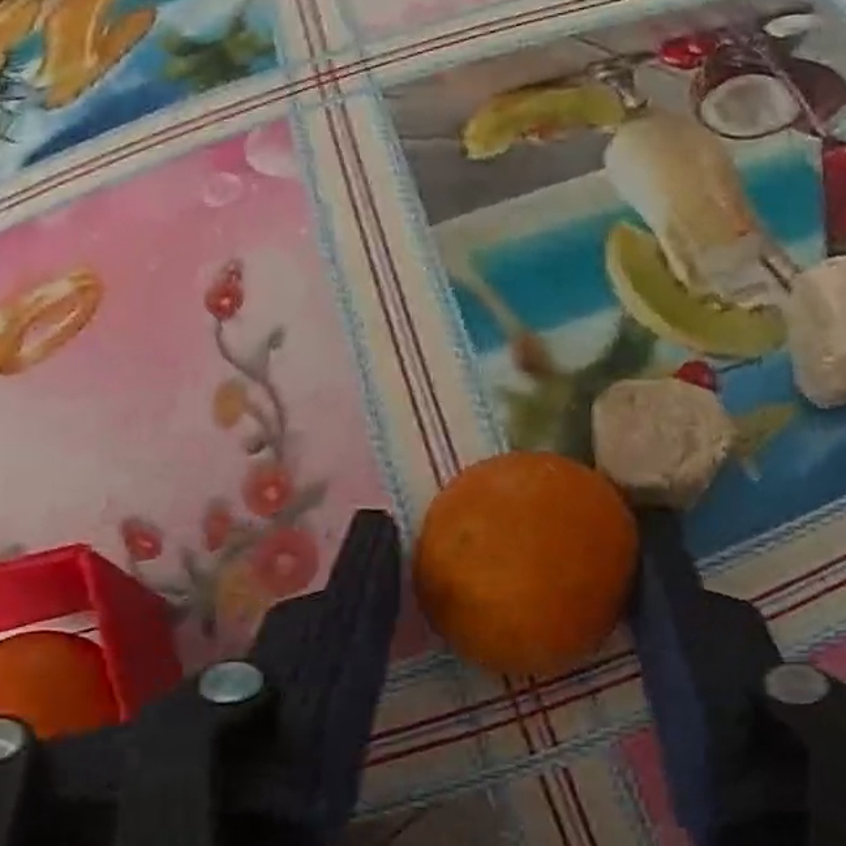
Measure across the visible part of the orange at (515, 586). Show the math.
Actual span ≈ 3.3 cm
Edges: (483, 669), (566, 457)
Apparent span = √((566 − 483)² + (669 − 457)²) = 228 px
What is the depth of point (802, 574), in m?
0.12
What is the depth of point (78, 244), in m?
0.17
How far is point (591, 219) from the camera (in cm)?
16.1
